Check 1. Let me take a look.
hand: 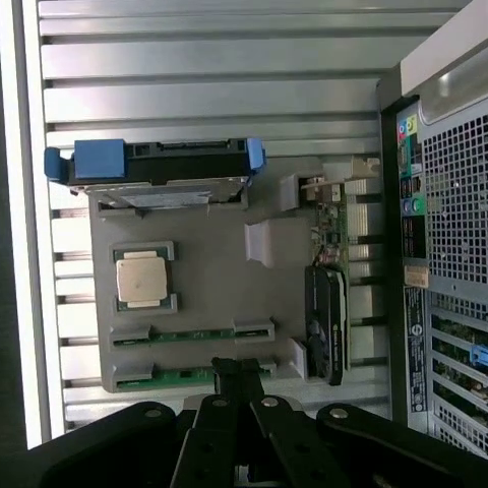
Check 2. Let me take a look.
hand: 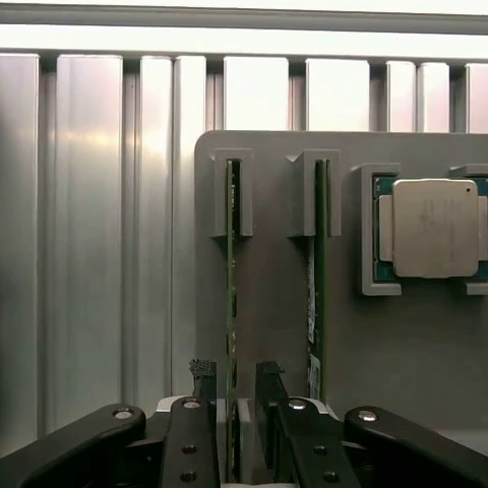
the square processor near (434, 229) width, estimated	1.5 in
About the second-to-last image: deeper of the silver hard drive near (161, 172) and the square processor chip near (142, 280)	The square processor chip
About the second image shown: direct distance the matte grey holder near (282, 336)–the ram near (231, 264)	1.9 in
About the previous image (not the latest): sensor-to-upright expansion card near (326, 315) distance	12.2 in
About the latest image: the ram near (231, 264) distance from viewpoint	6.3 in
